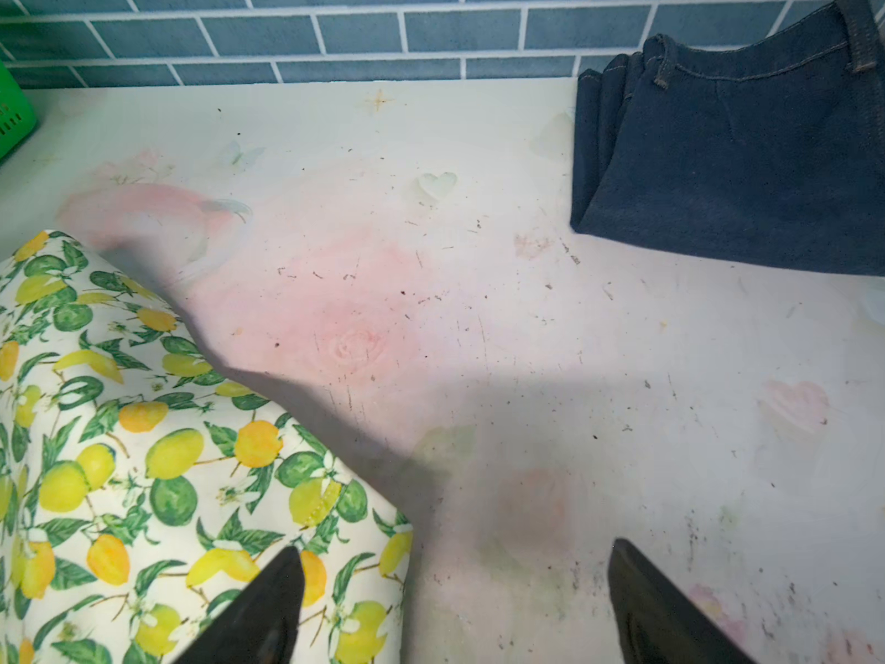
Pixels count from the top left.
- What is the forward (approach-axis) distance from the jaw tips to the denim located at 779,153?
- Looks like 24.0 centimeters.
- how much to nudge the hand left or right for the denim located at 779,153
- That's 24.1 centimeters to the right.
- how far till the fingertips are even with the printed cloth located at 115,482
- Approximately 6.6 centimeters.
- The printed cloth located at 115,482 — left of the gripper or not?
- yes
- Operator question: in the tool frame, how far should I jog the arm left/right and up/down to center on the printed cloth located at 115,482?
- Move the gripper 15.8 centimeters to the left and 4.7 centimeters down.
